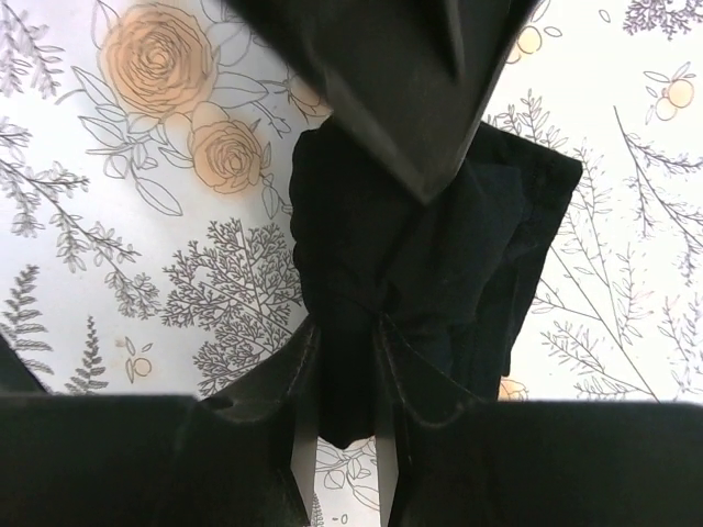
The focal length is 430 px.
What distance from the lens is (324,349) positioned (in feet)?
0.422

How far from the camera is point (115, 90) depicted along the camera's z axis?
0.156 meters

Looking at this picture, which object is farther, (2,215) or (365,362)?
(2,215)

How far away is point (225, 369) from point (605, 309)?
154 mm

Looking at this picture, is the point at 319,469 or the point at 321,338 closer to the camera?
the point at 321,338

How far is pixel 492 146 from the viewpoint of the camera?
140mm

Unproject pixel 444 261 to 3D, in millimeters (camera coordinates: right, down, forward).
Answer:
(26, -2, 120)

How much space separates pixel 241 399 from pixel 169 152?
11.7 cm

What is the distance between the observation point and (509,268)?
0.473ft

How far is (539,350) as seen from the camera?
174 mm

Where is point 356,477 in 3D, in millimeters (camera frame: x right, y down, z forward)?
(2, 88, 181)

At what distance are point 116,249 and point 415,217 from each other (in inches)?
4.66

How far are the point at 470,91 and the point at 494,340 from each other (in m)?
0.089

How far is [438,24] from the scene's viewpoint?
0.234ft

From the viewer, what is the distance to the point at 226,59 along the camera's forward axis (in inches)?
6.12

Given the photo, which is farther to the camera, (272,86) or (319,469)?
(319,469)

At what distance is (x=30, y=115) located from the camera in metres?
0.157
